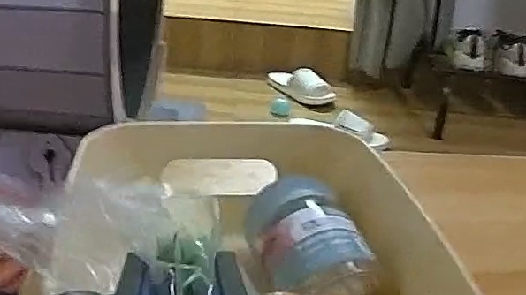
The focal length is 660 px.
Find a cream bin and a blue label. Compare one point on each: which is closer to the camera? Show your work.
Cream bin: at (420, 220), depth: about 24.4 cm
Blue label: at (305, 238), depth: about 27.7 cm
Depths: 24.4 < 27.7
Closer: cream bin
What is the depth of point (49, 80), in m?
1.073
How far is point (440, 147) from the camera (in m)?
1.674
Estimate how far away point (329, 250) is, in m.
0.270
